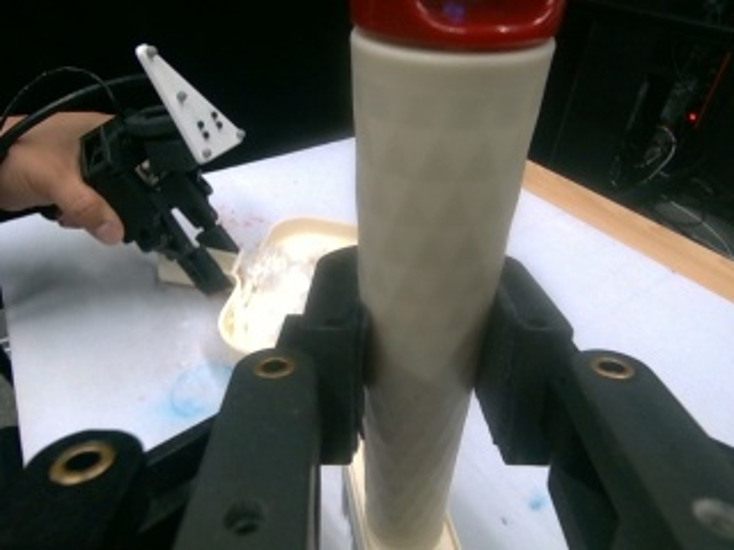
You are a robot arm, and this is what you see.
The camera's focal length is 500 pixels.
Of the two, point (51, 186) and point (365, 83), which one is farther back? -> point (51, 186)
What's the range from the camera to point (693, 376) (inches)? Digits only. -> 13.5
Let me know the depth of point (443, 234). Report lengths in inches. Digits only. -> 2.8
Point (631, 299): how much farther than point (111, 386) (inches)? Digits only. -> 3.3
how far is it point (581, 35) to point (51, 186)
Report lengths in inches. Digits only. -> 55.1
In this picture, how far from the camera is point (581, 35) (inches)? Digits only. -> 52.0
